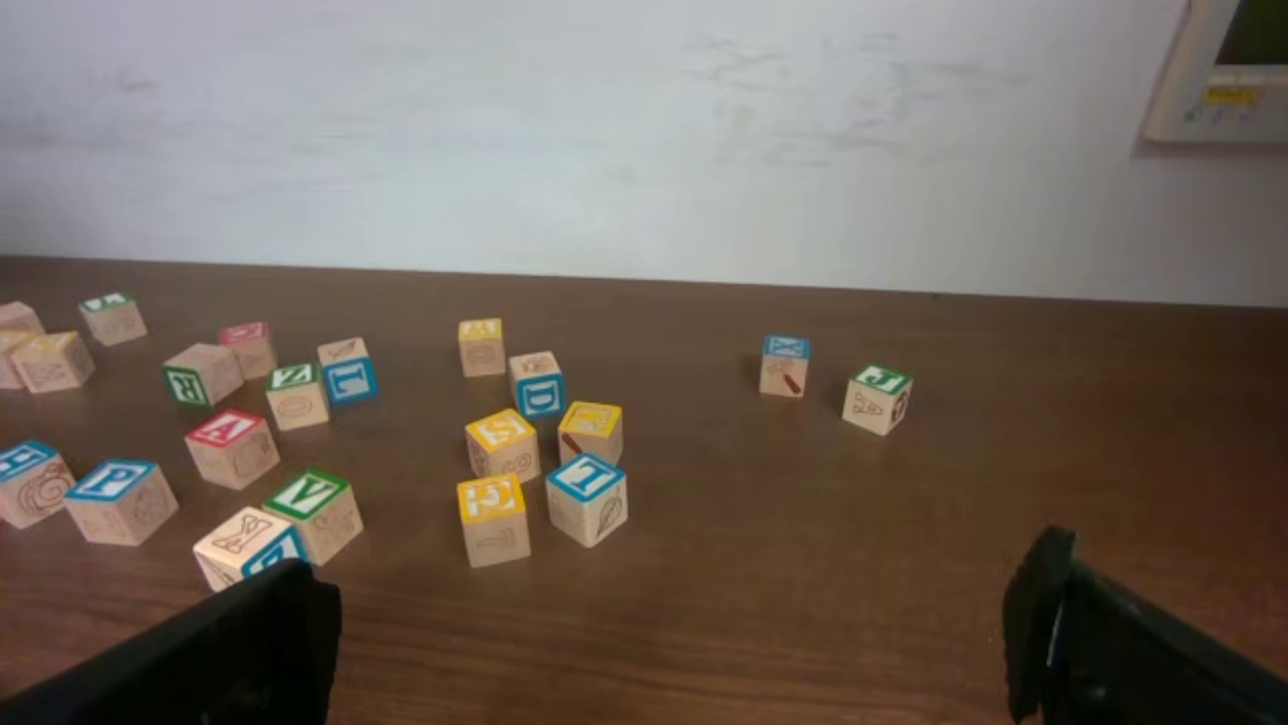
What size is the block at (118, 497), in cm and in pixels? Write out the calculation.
Physical size ≈ 4.2 cm
Edge pixels: (97, 470), (148, 535)
Apparent size = sqrt((148 - 97)^2 + (535 - 470)^2) = 83 px
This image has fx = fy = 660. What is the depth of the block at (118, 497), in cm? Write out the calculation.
Depth = focal length * physical size / apparent size = 660 * 4.2 / 83 = 33.4 cm
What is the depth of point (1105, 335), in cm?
53.6
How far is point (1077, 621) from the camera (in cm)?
7.8
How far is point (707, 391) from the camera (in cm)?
46.2
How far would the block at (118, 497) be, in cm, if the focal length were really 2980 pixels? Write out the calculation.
Depth = focal length * physical size / apparent size = 2980 * 4.2 / 83 = 150.8 cm
